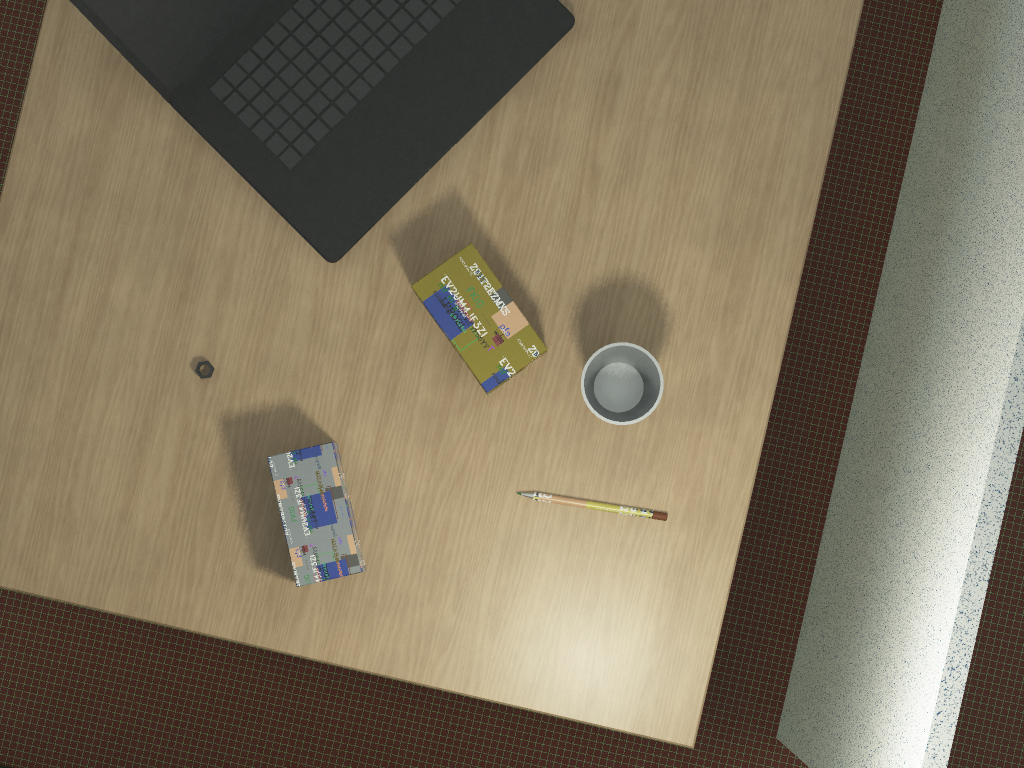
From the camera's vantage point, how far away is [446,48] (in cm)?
283.4

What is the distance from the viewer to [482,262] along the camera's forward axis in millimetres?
2771

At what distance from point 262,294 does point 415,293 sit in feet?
0.495

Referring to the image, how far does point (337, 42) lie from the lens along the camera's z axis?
2834 millimetres

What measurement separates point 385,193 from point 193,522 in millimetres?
368

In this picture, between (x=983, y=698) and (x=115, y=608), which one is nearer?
(x=115, y=608)

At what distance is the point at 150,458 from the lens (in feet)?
9.284

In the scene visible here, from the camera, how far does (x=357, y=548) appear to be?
2759 millimetres

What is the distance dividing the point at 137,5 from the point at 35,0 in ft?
2.717

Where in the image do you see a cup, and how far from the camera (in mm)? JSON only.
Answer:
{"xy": [622, 383], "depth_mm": 2829}

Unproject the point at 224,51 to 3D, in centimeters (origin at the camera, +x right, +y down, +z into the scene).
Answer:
(-27.9, -32.2, 283.4)

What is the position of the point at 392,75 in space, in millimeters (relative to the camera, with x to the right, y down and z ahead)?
(-116, -299, 2833)

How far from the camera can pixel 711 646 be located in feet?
9.261

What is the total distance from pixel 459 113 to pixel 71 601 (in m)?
0.603

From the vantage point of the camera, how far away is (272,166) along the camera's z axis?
111.39 inches

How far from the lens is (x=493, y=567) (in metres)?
2.826

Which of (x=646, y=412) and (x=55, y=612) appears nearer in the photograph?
(x=646, y=412)

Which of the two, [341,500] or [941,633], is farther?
[341,500]
